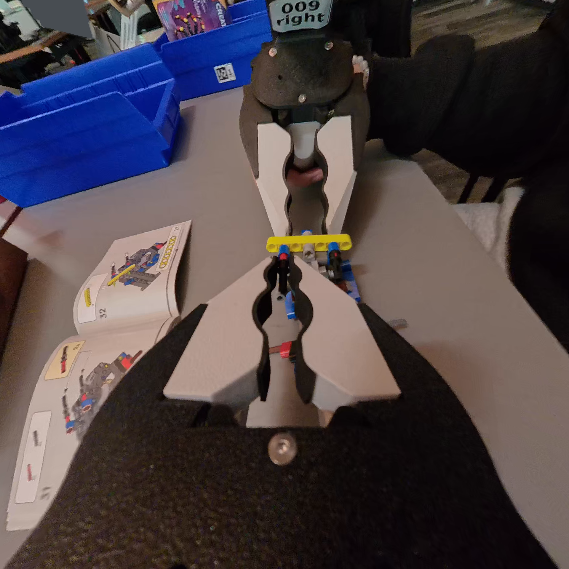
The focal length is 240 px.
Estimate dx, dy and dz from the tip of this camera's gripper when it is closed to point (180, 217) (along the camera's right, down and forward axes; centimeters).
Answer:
(-13.0, -7.0, 14.7)

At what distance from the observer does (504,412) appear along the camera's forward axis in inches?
5.44

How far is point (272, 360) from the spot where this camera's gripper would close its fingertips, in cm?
7.8

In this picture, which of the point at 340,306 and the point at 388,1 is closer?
the point at 340,306

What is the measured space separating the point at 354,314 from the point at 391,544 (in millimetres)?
62

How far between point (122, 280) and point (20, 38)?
3466mm

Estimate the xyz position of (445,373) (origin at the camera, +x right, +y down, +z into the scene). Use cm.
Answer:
(10.5, 5.8, 15.5)

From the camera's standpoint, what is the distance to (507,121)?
0.762 feet

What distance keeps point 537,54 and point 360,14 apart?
0.741m

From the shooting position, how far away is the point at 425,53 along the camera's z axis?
0.223 metres

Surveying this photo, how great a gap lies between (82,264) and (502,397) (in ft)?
1.354

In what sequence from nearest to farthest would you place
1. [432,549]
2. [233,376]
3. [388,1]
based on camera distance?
[432,549] → [233,376] → [388,1]

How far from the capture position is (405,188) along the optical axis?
0.248 metres

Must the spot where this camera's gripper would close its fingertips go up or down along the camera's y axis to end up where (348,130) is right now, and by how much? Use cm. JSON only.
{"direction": "up", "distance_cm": 9.7}

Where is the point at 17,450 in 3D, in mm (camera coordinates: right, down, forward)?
(-207, 128, 185)

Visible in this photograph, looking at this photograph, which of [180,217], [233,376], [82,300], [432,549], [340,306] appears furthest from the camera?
[180,217]

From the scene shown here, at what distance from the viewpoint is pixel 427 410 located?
6.1 cm

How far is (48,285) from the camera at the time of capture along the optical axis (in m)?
0.282

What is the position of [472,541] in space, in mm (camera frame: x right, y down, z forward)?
(31, 42, 39)

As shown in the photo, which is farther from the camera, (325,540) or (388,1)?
(388,1)

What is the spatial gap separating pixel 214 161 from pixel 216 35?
351 mm

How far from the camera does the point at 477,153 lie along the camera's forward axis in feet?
0.854

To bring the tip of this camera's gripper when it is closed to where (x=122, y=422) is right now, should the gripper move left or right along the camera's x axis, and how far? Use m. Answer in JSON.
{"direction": "left", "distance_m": 0.039}

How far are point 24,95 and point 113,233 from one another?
0.381 m

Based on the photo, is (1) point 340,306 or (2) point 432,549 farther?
(1) point 340,306

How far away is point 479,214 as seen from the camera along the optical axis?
281 millimetres

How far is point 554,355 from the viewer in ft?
0.484
